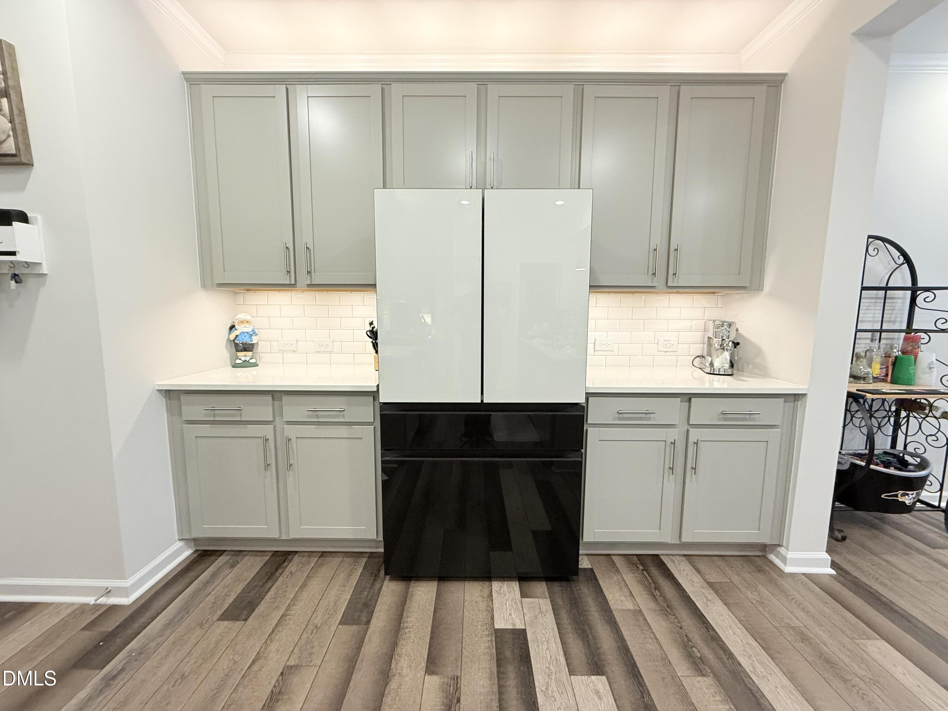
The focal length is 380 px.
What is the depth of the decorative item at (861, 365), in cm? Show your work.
Edge pixels: (858, 350), (858, 383)
Physical size: about 19.9 cm
Size in pixels = 383 - 350 = 33 px
Depth = focal length * physical size / size in pixels = 380 * 19.9 / 33 = 229.2 cm
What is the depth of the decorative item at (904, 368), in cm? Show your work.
Edge pixels: (902, 354), (902, 385)
Physical size: about 18.7 cm
Size in pixels = 385 - 354 = 31 px
Depth = focal length * physical size / size in pixels = 380 * 18.7 / 31 = 229.2 cm
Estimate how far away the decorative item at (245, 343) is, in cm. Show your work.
Edge pixels: (242, 313), (243, 368)
Physical size: about 34.4 cm
Size in pixels = sqrt((243 - 242)^2 + (368 - 313)^2) = 55 px
Depth = focal length * physical size / size in pixels = 380 * 34.4 / 55 = 237.7 cm
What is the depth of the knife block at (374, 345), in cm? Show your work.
Edge pixels: (368, 323), (378, 365)
Physical size: about 26.5 cm
Size in pixels = sqrt((378 - 368)^2 + (365 - 323)^2) = 43 px
Depth = focal length * physical size / size in pixels = 380 * 26.5 / 43 = 234.2 cm
